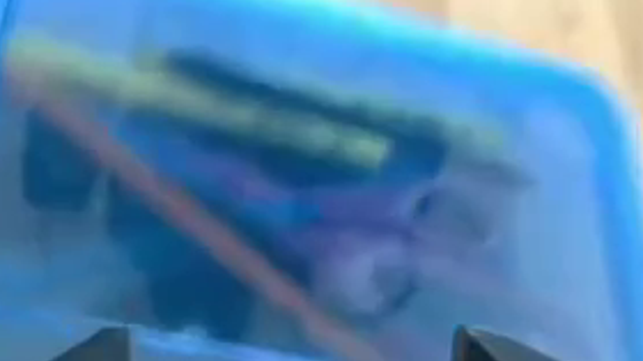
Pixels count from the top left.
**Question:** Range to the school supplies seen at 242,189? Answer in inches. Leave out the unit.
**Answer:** 9.1

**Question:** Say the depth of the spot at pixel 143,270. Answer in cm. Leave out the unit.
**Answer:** 20.6

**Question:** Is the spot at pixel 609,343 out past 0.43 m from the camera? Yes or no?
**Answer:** no

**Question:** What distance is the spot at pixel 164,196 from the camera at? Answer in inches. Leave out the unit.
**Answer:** 8.6

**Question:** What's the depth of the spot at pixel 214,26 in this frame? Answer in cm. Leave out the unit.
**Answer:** 25.3

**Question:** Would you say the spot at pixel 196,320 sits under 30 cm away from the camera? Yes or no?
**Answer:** yes

